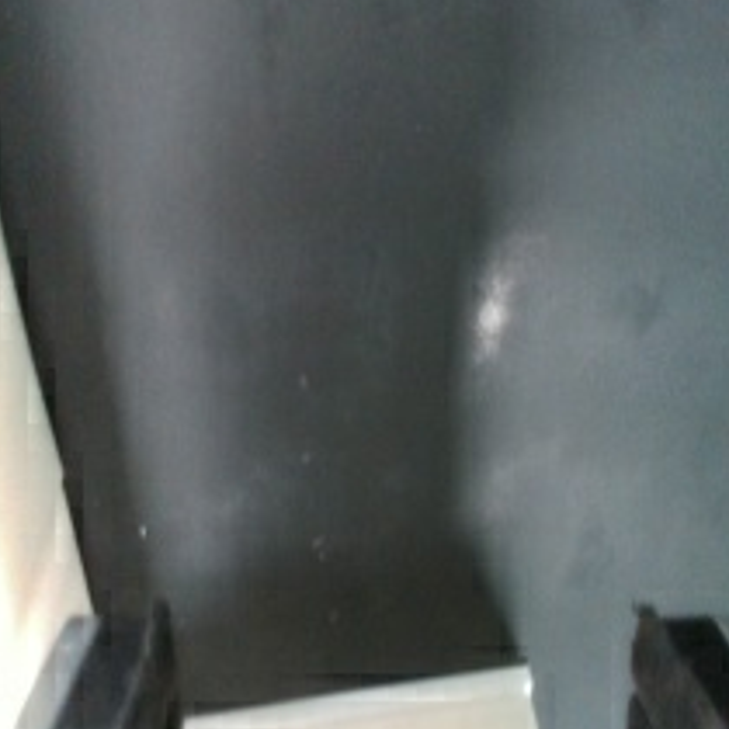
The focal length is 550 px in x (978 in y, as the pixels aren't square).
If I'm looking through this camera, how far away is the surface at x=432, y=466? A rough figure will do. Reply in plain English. 131 mm.
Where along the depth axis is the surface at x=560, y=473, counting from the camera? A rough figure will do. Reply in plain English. Its depth is about 135 mm.
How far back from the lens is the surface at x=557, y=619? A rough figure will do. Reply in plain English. About 152 mm.
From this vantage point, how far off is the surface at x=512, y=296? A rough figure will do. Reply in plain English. 118 mm.
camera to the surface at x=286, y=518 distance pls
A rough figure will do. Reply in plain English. 133 mm from the camera.
